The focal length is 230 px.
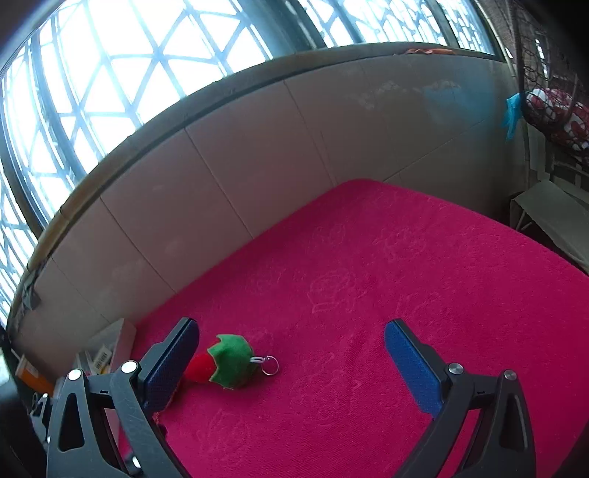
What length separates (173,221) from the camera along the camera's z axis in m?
0.36

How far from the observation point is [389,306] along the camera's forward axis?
0.647 ft

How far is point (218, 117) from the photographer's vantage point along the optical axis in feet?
1.04

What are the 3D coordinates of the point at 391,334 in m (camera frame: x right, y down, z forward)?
(0.048, 0.039, 0.097)

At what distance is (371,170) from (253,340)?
1.387 ft

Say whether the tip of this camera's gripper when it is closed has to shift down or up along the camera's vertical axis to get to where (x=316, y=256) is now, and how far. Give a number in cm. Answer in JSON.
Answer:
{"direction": "up", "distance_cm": 3.3}

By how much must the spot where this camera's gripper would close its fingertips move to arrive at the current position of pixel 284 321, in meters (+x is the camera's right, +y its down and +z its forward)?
(-0.009, 0.038, 0.116)

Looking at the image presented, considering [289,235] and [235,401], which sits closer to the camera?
[235,401]

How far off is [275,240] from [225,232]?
9.7 cm

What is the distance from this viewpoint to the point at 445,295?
172 millimetres

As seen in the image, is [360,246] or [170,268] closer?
[360,246]

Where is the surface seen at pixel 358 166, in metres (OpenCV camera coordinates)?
(0.145, -0.188, 0.447)

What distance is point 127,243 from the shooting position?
1.111 ft

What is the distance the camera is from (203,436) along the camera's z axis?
16.2 centimetres

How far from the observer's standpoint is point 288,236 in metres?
0.38

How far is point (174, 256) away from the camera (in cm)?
38.5

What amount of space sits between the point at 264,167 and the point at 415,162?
0.41 meters

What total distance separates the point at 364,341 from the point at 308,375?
0.192ft

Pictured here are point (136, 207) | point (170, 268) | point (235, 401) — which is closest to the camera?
point (235, 401)

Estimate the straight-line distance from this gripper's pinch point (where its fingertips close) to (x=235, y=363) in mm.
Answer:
97

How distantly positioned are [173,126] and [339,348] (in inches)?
17.22

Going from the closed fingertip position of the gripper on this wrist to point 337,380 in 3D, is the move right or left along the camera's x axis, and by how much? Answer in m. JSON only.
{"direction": "right", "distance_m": 0.037}

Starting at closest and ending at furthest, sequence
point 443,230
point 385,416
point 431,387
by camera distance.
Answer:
point 431,387 → point 385,416 → point 443,230

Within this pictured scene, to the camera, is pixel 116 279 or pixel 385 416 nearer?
pixel 385 416

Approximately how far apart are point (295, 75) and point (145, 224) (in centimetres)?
39.2

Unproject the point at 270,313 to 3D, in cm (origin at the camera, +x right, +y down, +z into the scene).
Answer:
(-2.5, 7.1, 26.4)

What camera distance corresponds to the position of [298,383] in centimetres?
18.0
